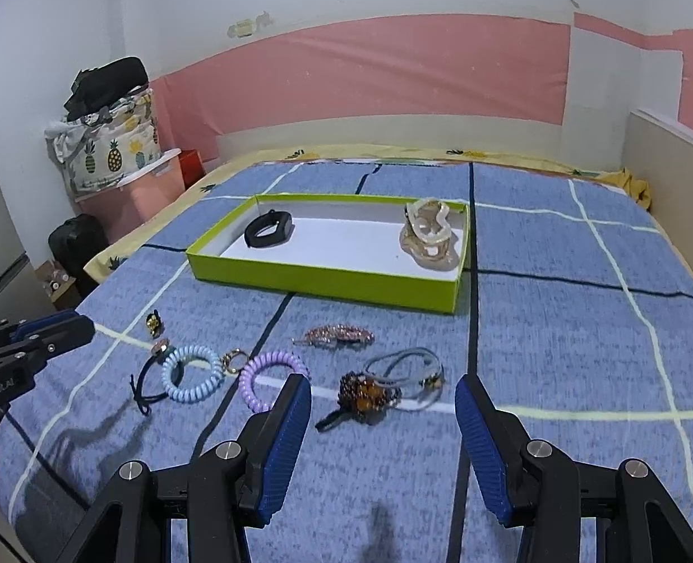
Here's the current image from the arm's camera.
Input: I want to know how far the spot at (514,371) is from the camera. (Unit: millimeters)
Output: I'd estimate 215 millimeters.
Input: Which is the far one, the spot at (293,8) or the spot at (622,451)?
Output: It would be the spot at (293,8).
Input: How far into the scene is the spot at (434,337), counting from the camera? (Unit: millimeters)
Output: The spot at (434,337) sits about 252 millimeters away.
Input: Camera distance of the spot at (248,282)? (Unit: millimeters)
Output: It's about 327 millimeters away.
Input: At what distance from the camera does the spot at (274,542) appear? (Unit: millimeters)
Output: I'd say 141 millimeters.
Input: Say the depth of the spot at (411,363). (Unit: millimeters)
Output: Maybe 235 millimeters.
